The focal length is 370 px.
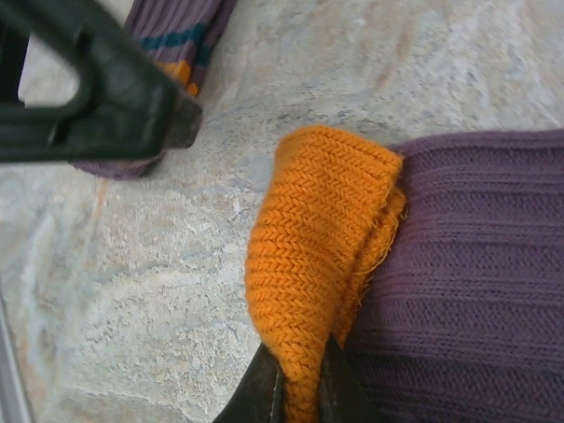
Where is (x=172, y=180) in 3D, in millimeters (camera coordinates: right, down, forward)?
(-50, -14, 170)

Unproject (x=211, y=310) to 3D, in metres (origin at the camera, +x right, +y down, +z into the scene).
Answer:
(-0.026, 0.036, 0.132)

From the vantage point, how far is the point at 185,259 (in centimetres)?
14.8

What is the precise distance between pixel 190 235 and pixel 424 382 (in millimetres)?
103

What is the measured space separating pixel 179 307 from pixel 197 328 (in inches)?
0.52

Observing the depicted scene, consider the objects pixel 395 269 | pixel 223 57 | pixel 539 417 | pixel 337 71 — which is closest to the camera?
pixel 539 417

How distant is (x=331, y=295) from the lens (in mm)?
82

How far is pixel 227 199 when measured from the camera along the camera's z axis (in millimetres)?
146

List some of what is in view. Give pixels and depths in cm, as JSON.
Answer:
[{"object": "orange cuff", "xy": [318, 236], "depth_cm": 8.5}]

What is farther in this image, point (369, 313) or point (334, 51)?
point (334, 51)

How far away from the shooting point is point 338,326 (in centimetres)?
9.1

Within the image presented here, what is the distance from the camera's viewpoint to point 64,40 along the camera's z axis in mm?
57

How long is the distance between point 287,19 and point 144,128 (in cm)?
12.4

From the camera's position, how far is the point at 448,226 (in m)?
0.09

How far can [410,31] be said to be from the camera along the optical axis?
0.401ft

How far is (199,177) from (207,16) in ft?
0.27

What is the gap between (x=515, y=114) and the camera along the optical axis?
0.10m

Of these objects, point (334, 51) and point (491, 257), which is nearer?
point (491, 257)
